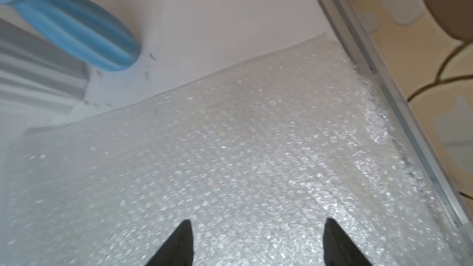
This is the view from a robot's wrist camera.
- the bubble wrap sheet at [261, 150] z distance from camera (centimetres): 25
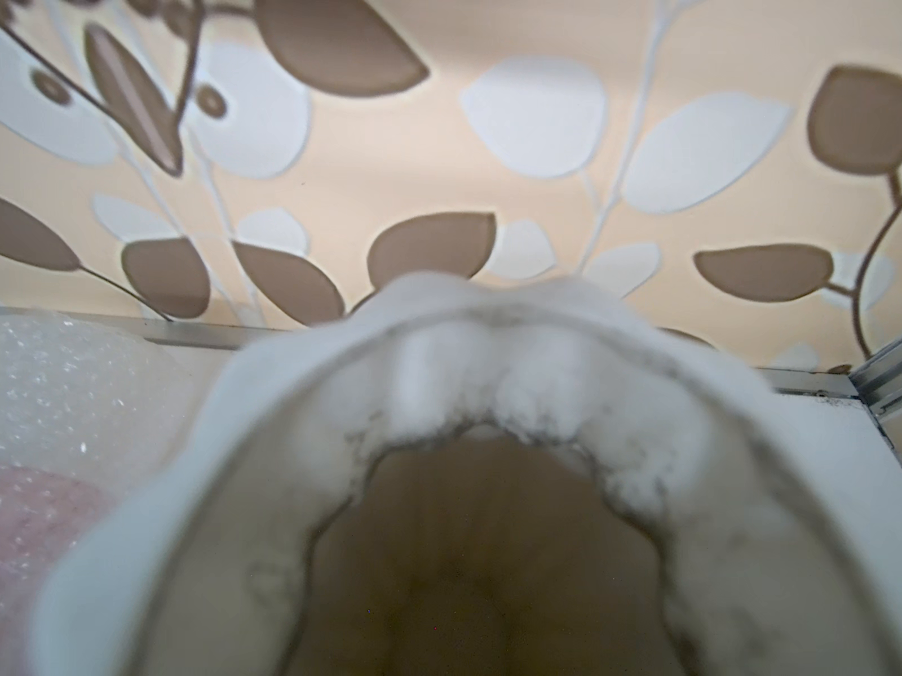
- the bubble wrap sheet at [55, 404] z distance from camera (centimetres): 21
